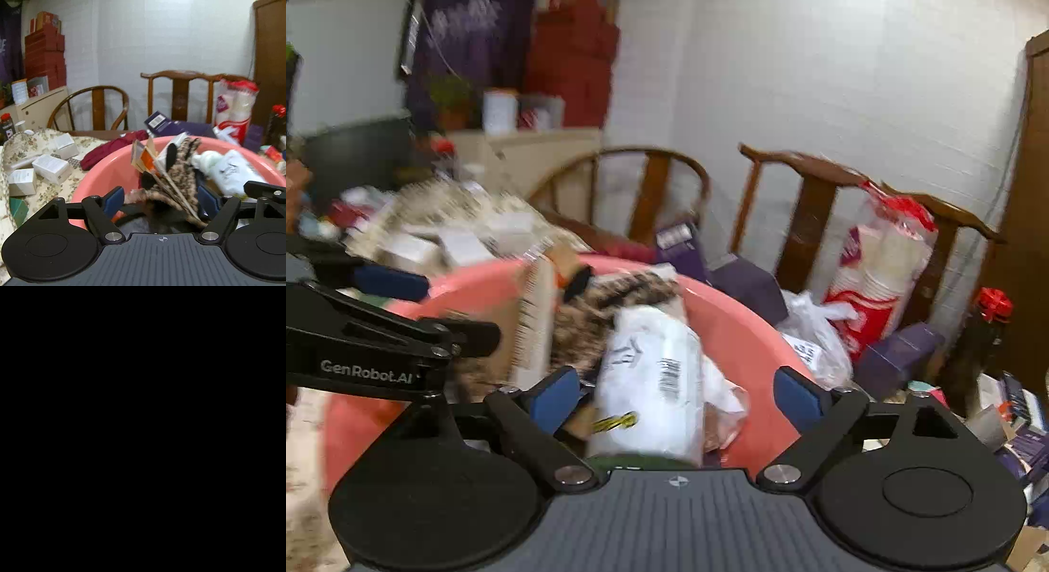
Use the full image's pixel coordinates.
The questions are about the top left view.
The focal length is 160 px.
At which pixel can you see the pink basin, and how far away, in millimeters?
(102,176), 268 millimeters

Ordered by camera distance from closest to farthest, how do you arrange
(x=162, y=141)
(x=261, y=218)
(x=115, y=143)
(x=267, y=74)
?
(x=261, y=218)
(x=162, y=141)
(x=115, y=143)
(x=267, y=74)

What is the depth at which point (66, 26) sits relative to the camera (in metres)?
1.151

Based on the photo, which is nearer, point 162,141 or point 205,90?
point 162,141

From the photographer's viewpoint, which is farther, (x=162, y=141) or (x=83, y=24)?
(x=83, y=24)

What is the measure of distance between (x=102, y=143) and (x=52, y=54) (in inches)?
43.33

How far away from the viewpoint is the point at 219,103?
1.762ft

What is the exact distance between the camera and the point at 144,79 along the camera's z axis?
51.45 inches

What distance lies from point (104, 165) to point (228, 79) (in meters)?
1.142

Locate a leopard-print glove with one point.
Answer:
(181, 174)

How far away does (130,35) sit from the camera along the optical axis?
115.0cm

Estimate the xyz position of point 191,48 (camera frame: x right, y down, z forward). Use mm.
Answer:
(373, -778, 1136)

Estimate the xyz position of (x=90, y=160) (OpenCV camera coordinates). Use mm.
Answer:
(-156, 50, 462)

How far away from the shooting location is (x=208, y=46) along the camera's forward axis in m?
1.116

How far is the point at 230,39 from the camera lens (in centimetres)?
106.7

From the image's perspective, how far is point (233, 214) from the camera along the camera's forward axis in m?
0.070

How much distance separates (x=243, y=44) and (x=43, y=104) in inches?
68.07

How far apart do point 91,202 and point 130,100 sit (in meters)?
1.374

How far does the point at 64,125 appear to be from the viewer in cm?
130.7
